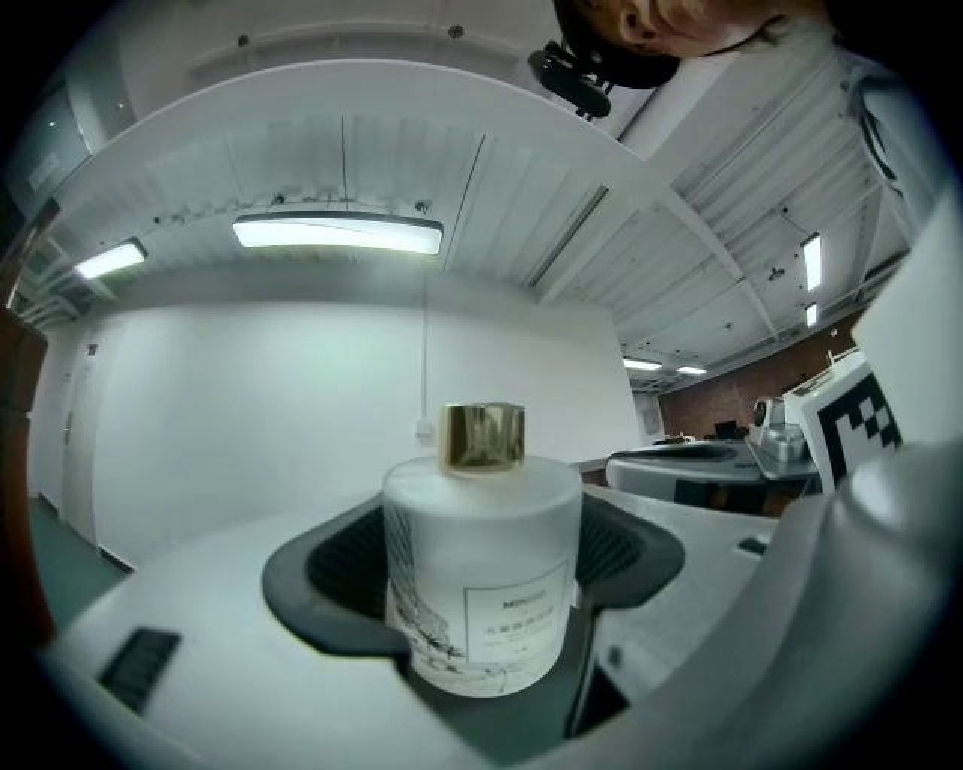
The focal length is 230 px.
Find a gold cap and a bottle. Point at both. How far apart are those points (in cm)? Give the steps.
Gold cap: at (483, 436), depth ≈ 8.6 cm
Bottle: at (483, 522), depth ≈ 6.9 cm
Gap across the image ≈ 2.6 cm
Depth gap = 8.6 - 6.9 = 1.7 cm
Straight-line distance = √(gap across the image² + depth gap²) = √(2.6² + 1.7²) = 3.1 cm
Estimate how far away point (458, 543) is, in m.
0.069
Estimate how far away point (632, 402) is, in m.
1.989
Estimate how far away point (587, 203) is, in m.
1.126
